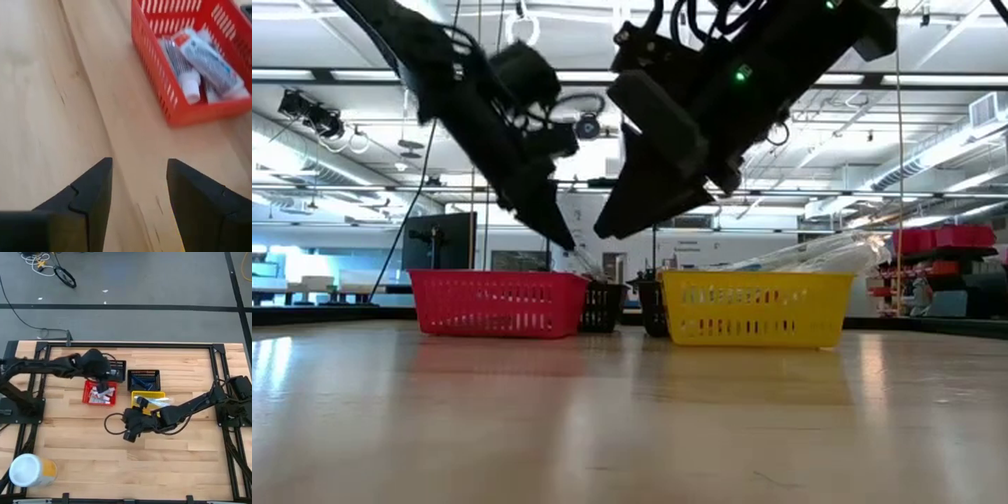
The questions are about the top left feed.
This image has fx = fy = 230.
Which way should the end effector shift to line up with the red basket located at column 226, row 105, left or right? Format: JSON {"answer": "right"}
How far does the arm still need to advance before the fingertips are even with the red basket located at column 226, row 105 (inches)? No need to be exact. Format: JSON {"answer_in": 3}
